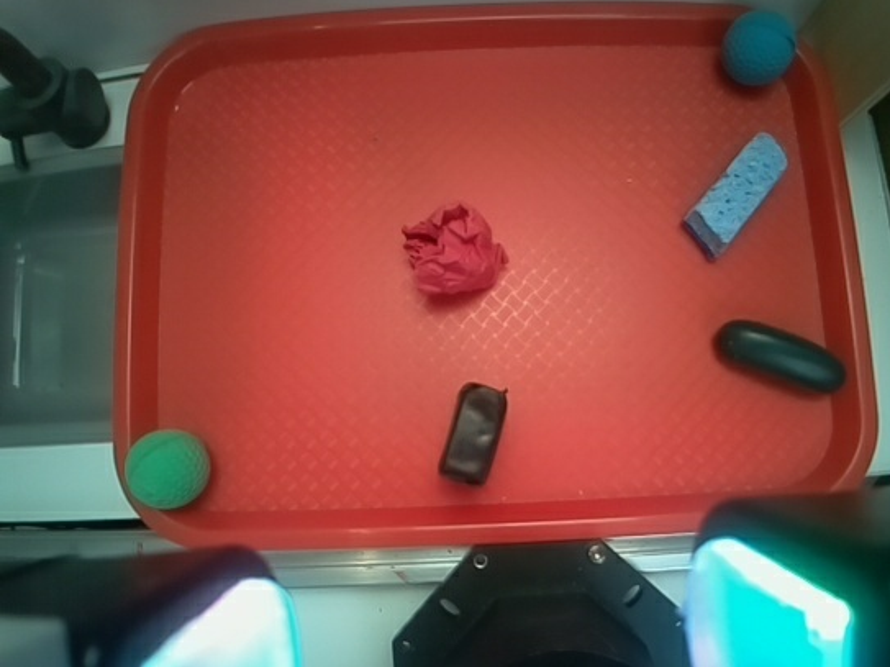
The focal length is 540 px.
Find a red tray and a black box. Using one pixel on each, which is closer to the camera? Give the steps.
Red tray: at (294, 182), depth ~ 30.3 cm
Black box: at (474, 435), depth ~ 25.0 cm
Compare the depths: 25.0 < 30.3
Answer: black box
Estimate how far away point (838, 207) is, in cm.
29.5
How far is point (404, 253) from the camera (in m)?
0.301
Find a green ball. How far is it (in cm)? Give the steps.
Position in the image: (168, 469)
Opposite edges: (125, 470), (210, 470)
Span in the image = 210 - 125 = 85 px
Physical span ~ 3.9 cm
Distance from the camera = focal length * physical span / span in the image = 540 * 3.9 / 85 = 24.8 cm
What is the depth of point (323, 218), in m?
0.302
